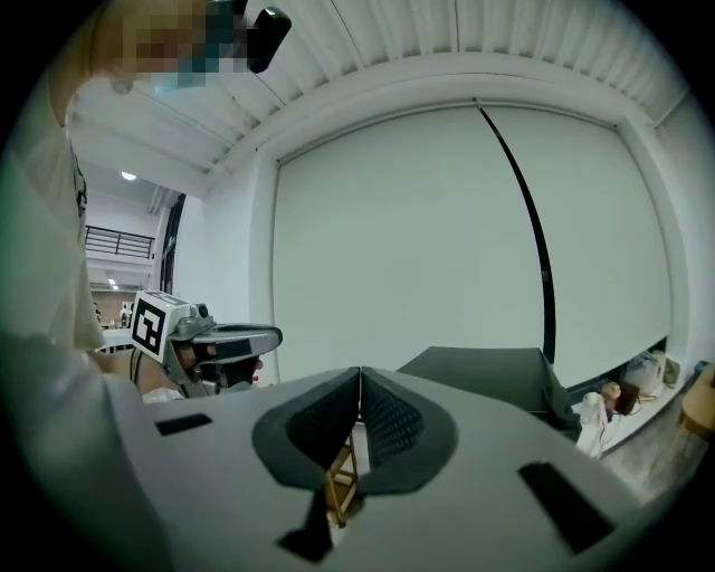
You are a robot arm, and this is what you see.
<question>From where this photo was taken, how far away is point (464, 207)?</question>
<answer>80.4 cm</answer>
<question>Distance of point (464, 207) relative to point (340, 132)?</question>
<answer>113.2 cm</answer>
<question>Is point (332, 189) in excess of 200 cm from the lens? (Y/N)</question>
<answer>N</answer>
